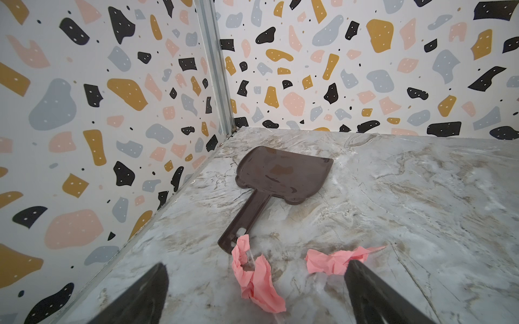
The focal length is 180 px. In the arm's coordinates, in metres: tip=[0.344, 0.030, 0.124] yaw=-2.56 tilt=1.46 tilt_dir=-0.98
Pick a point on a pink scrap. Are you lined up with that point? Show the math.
Pink scrap: at (255, 277)
Going straight down, the gripper lands: below the picture
Offset right in the picture ≈ -0.008 m
Offset up in the picture ≈ 0.052 m
Picture right, in the arm's axes = (cos(yaw), sin(yaw)) = (cos(-2.56), sin(-2.56)) = (-0.836, -0.549)
Picture up, in the arm's axes = (-sin(yaw), cos(yaw)) = (0.549, -0.836)
Move = offset right * picture right + offset up * picture up = -0.008 * (-0.836, -0.549) + 0.052 * (0.549, -0.836) = (0.035, -0.039) m
Target = tip + move = (0.344, 0.030) + (0.035, -0.039) = (0.379, -0.009) m
Length of the move = sqrt(0.035^2 + (-0.039)^2) = 0.052 m
Lined up (within 0.02 m)? 0.052 >= 0.02, so no
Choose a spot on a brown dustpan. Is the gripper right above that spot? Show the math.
Brown dustpan: at (280, 174)
Going straight down, the gripper lands: below the picture
Offset right in the picture ≈ 0.041 m
Offset up in the picture ≈ 0.222 m
Picture right, in the arm's axes = (cos(yaw), sin(yaw)) = (cos(-2.56), sin(-2.56)) = (-0.836, -0.549)
Picture up, in the arm's axes = (-sin(yaw), cos(yaw)) = (0.549, -0.836)
Move = offset right * picture right + offset up * picture up = 0.041 * (-0.836, -0.549) + 0.222 * (0.549, -0.836) = (0.088, -0.208) m
Target = tip + move = (0.344, 0.030) + (0.088, -0.208) = (0.432, -0.178) m
Length of the move = sqrt(0.088^2 + (-0.208)^2) = 0.226 m
Lined up (within 0.02 m)? 0.226 >= 0.02, so no
